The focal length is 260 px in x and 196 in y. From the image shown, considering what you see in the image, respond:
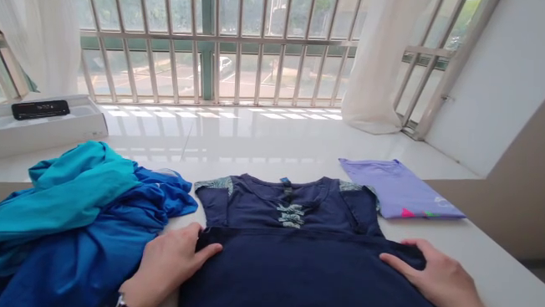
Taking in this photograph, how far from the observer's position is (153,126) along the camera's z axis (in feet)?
4.542

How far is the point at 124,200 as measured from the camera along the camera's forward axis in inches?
17.61

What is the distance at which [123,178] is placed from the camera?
0.443 m

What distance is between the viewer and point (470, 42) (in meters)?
0.809

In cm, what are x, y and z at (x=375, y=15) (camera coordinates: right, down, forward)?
(41.2, -72.2, 96.2)

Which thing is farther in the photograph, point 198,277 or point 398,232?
point 398,232

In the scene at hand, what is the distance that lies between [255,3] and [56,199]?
1.086 metres

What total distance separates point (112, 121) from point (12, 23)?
67.9 cm

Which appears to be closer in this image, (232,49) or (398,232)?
(398,232)

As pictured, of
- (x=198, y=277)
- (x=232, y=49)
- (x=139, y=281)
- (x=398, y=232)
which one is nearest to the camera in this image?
(x=139, y=281)

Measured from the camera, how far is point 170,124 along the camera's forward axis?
1365 millimetres

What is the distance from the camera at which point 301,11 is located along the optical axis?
0.977 metres

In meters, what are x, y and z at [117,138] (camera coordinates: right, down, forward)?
(-0.886, -0.112, 1.405)

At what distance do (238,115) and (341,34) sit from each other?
693 mm

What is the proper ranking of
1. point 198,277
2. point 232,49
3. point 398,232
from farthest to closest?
1. point 232,49
2. point 398,232
3. point 198,277

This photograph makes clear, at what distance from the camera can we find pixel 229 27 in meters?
1.004

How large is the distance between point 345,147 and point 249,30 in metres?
0.830

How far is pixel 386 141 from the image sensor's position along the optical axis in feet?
3.825

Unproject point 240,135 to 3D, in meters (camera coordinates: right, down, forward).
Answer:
(-0.185, -0.138, 1.446)

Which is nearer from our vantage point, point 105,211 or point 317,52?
point 105,211

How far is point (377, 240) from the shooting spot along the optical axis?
522mm

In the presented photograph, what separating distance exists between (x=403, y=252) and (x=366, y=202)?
13.1 centimetres

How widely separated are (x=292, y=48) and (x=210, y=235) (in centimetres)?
105.4
